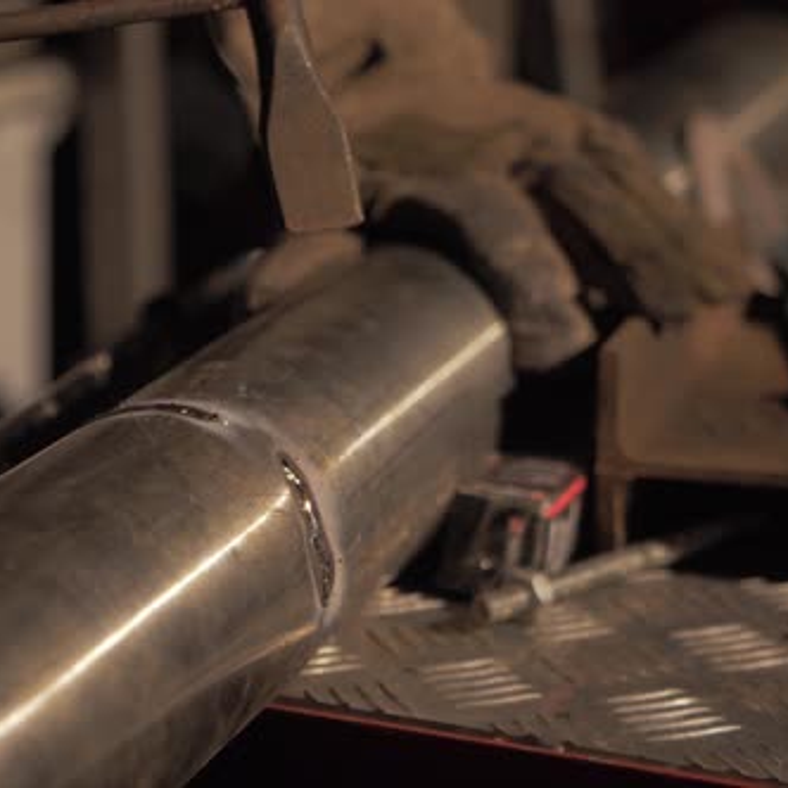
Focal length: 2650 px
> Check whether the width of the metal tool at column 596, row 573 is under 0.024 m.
yes
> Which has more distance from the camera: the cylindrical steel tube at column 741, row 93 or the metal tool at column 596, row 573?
cylindrical steel tube
